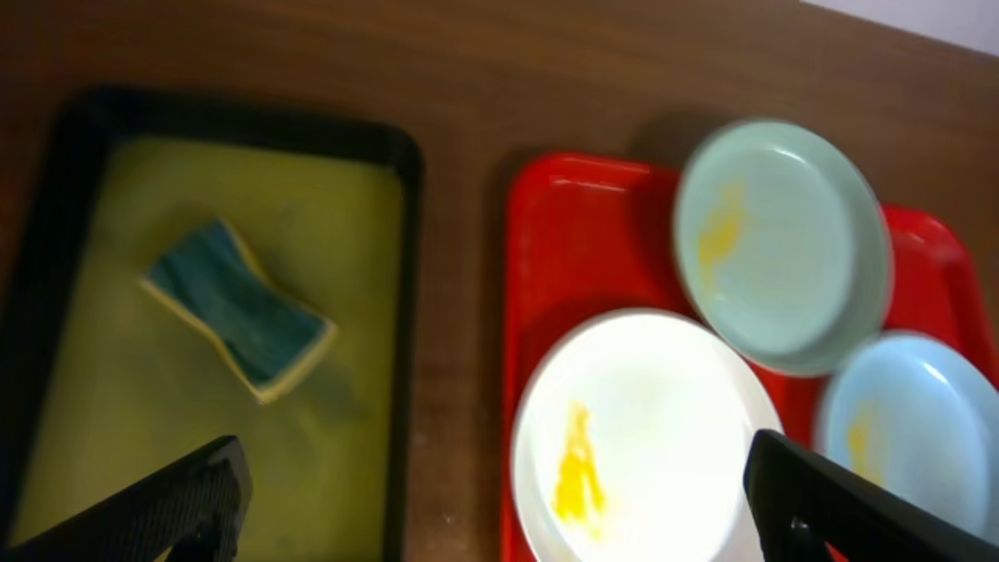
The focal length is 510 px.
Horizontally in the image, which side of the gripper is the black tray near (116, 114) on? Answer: Left.
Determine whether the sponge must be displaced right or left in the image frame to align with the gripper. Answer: Right.
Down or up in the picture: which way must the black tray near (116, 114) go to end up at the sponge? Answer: Down.
